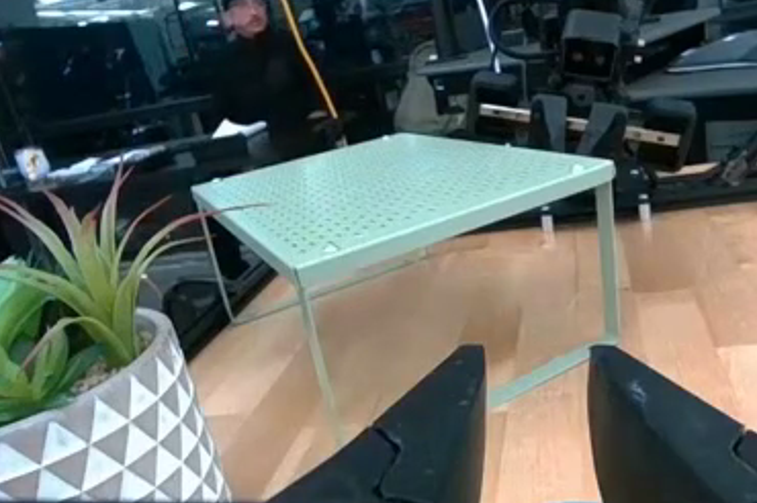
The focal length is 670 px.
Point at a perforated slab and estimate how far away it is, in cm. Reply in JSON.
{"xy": [369, 201], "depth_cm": 44.5}
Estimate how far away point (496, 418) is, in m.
0.420
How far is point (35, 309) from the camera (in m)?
0.286
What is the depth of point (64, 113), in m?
2.980
